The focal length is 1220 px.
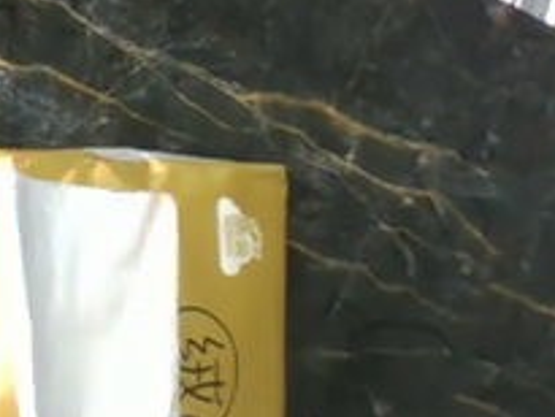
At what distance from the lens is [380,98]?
1.378 feet

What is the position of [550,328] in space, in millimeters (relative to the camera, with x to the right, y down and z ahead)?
(96, 43, 462)

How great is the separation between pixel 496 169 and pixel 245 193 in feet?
0.485

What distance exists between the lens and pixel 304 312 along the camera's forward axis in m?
0.402

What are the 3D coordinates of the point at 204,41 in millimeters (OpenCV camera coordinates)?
(-22, -52, 382)

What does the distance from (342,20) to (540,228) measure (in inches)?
4.33

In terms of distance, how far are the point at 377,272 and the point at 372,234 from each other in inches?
0.50

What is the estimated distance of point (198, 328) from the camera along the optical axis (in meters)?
0.312

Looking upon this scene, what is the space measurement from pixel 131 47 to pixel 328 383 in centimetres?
12.8

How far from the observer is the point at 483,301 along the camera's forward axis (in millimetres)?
444

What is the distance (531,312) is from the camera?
17.98 inches

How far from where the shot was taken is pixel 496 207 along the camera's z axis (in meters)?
0.448

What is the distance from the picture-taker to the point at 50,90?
352 mm

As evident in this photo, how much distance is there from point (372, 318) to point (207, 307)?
4.49 inches

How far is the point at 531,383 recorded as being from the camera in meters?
0.456

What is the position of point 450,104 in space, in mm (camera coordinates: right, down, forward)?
(59, -36, 437)

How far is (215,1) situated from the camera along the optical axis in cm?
38.4
